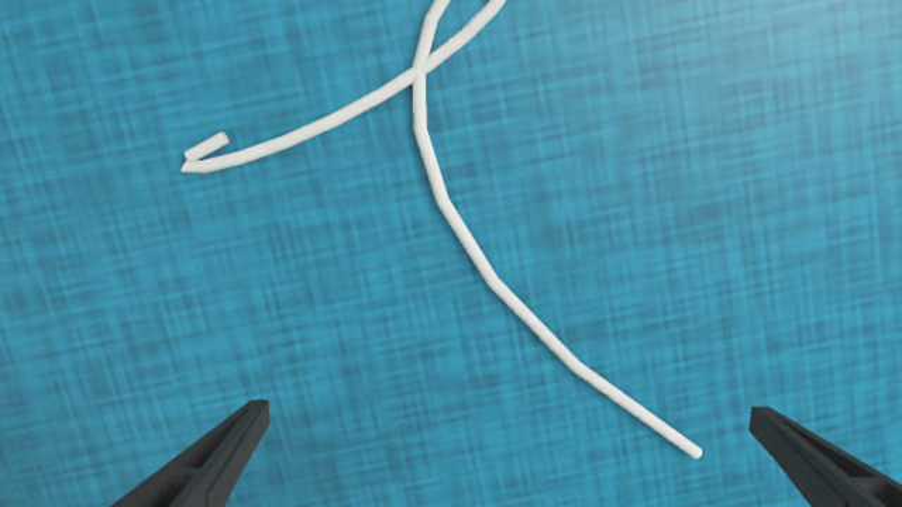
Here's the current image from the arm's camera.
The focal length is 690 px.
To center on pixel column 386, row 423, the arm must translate left.
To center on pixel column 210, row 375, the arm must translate left.
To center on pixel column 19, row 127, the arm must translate left.
